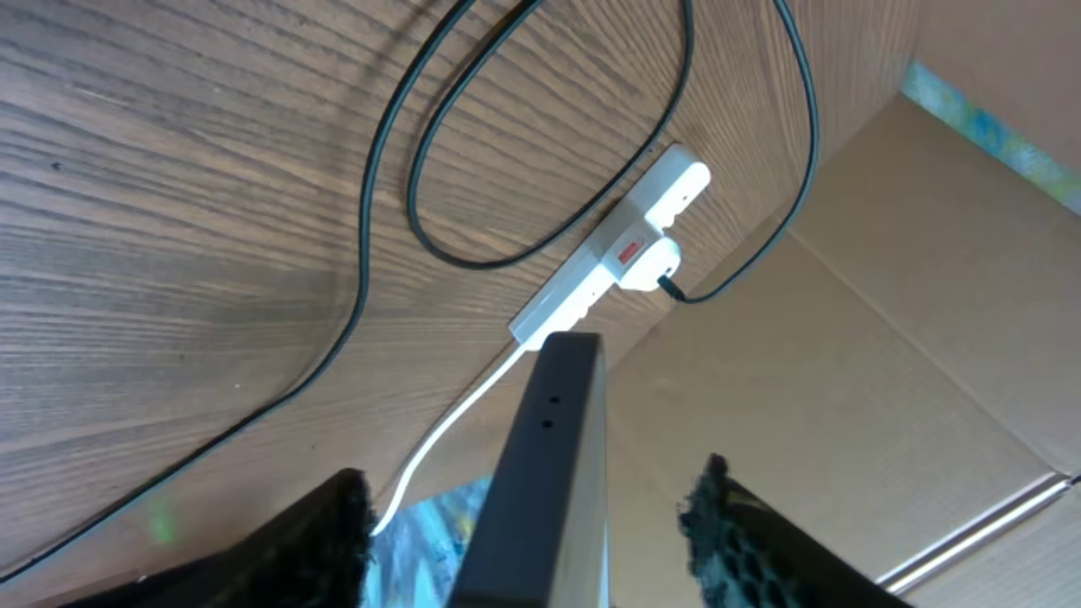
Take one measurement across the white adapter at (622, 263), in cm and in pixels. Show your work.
Actual span: about 6.3 cm
Edge pixels: (591, 235), (651, 289)
Span in the image = sqrt((651 - 591)^2 + (289 - 235)^2) = 81 px
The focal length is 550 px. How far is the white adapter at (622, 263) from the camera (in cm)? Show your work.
Distance from the camera = focal length * actual span / span in the image = 550 * 6.3 / 81 = 42.8 cm
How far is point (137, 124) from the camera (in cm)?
16.9
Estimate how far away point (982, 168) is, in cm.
63.3
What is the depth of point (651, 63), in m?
0.314
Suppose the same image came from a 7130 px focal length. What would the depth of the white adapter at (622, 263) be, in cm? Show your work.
Distance from the camera = focal length * actual span / span in the image = 7130 * 6.3 / 81 = 554.6 cm
